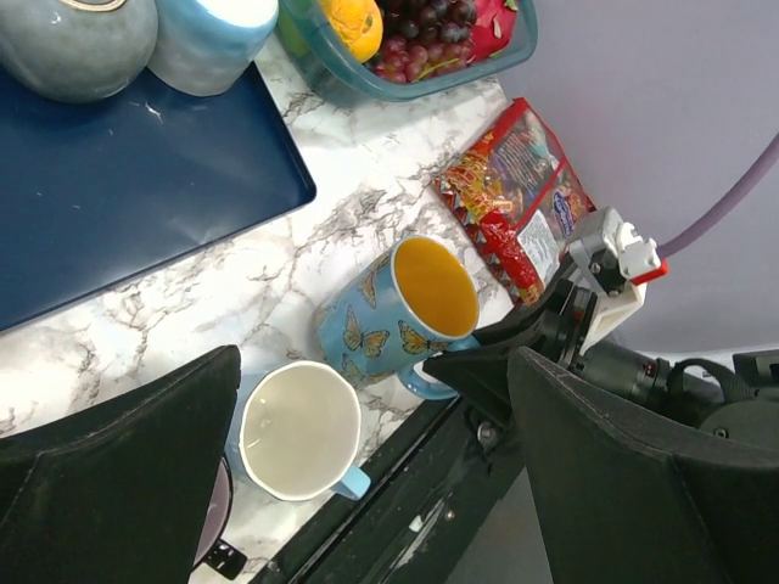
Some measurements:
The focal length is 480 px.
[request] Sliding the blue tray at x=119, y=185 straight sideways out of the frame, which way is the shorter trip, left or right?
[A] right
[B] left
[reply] B
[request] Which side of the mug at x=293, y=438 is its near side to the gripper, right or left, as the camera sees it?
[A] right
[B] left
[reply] A
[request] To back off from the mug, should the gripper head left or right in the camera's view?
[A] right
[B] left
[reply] A
